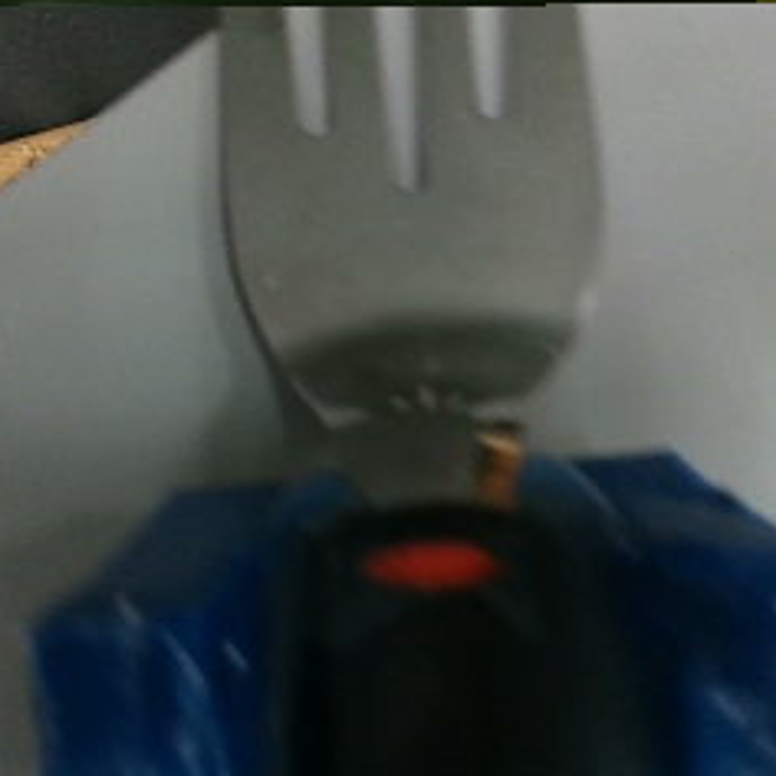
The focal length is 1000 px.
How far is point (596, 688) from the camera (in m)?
0.07
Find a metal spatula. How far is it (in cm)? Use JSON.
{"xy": [415, 189], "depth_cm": 11.4}
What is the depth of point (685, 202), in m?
0.12
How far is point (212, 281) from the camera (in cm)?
11.6
